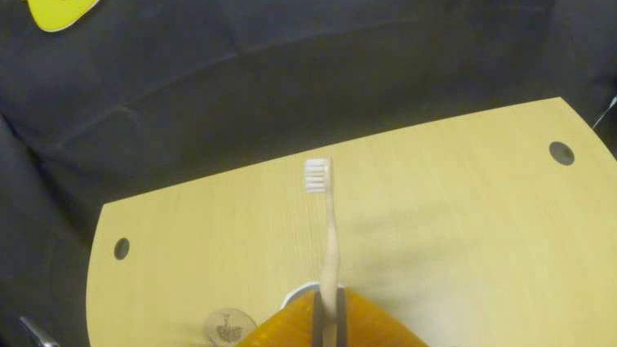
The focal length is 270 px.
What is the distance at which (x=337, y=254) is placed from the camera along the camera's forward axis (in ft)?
0.485

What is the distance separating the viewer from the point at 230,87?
427 millimetres

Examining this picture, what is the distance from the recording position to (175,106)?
0.448m

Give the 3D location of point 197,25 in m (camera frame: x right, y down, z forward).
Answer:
(-0.179, -0.261, 0.323)

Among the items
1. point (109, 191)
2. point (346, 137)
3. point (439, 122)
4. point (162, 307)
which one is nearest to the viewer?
point (162, 307)

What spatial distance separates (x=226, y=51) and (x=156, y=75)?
146 mm

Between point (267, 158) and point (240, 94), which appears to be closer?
point (240, 94)

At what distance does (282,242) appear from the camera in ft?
1.169

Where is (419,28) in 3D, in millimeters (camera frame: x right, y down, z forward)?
(174, -268, 333)

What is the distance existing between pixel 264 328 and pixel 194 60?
17.32 inches

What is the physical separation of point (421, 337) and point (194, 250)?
1.170 ft

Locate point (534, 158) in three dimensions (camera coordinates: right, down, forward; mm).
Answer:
(368, -28, 308)

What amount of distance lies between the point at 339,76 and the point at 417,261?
0.348 meters

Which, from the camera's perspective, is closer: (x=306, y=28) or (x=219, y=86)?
(x=306, y=28)

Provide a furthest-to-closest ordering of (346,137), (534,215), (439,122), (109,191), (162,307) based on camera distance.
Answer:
(109,191) → (346,137) → (439,122) → (162,307) → (534,215)

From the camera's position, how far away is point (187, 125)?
48.7 cm

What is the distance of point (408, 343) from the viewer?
0.261 ft

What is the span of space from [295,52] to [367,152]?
0.721 feet

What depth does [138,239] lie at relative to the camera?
420 millimetres

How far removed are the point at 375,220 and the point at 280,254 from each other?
141mm

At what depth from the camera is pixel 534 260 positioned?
22.6 cm

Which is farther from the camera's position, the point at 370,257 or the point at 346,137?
the point at 346,137

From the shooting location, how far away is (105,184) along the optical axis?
613mm
